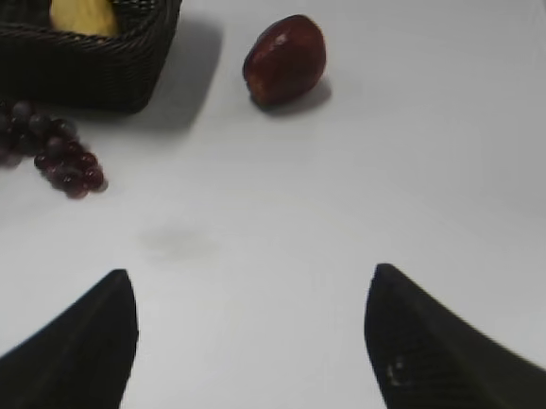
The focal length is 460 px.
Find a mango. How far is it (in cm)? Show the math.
Position in the image: (82, 14)
Edges: (51, 18), (115, 18)
Apparent span = 115 - 51 = 64 px
True span: about 6.0 cm
Depth = focal length * true span / apparent span = 460 * 6.0 / 64 = 43.1 cm
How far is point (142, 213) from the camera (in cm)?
39.6
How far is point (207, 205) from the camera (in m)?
0.401
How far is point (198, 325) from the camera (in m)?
0.342
